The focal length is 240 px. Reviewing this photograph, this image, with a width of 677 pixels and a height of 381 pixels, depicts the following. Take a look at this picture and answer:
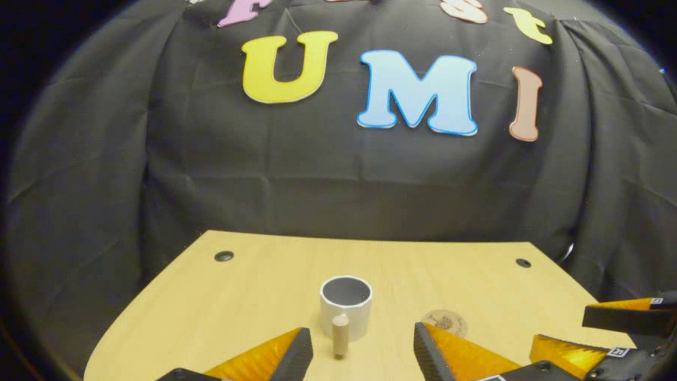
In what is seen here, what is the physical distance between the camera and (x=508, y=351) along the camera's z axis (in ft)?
0.83

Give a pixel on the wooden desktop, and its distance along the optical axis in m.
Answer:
[234,297], 0.455 m

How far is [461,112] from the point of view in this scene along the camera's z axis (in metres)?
0.67

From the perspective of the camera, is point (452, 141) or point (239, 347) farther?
point (452, 141)

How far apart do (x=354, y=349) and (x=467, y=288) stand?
0.34 meters

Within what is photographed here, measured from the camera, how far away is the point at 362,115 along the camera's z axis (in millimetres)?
692

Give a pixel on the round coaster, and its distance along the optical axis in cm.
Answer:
[444, 319], 38.4 cm

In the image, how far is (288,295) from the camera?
475 millimetres

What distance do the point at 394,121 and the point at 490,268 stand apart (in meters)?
0.58

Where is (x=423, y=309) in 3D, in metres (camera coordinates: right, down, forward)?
(0.179, 0.282, 0.423)

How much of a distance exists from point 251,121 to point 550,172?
1.05 metres

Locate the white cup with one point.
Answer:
(346,303)

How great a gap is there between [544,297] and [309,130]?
87.2cm

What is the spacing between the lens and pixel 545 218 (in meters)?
0.65

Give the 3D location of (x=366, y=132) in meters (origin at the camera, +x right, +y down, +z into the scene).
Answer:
(0.082, -0.204, 0.708)

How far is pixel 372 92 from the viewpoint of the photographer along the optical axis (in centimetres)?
67.4

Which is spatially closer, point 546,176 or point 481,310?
point 481,310

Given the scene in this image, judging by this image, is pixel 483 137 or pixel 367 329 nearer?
pixel 367 329

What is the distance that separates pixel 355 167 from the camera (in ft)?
2.42

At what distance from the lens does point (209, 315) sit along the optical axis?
38.4 cm
